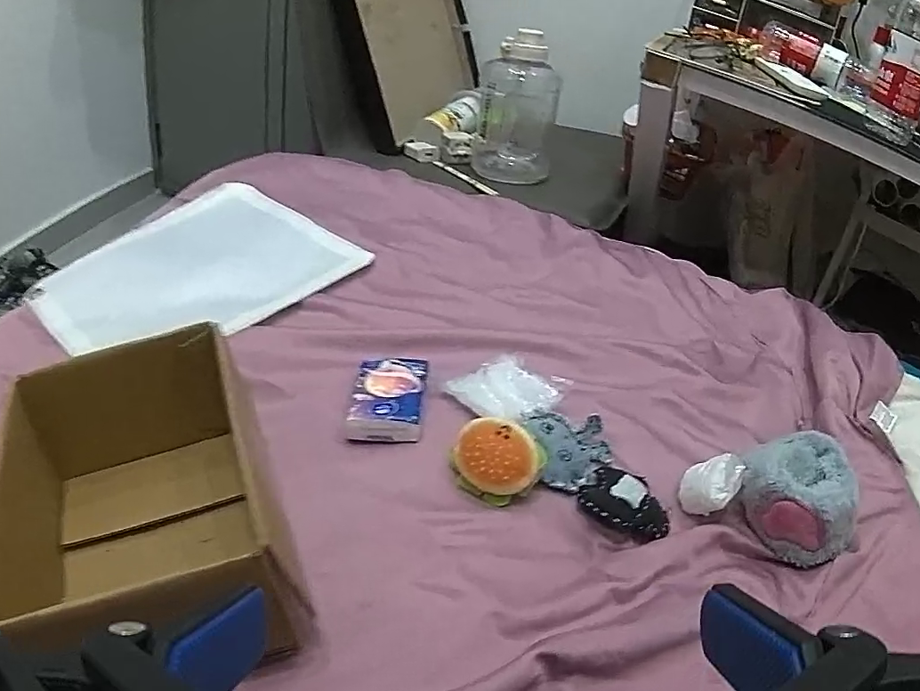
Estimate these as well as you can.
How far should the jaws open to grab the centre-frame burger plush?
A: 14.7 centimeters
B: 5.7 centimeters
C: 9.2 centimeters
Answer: B: 5.7 centimeters
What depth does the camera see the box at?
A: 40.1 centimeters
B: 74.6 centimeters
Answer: A: 40.1 centimeters
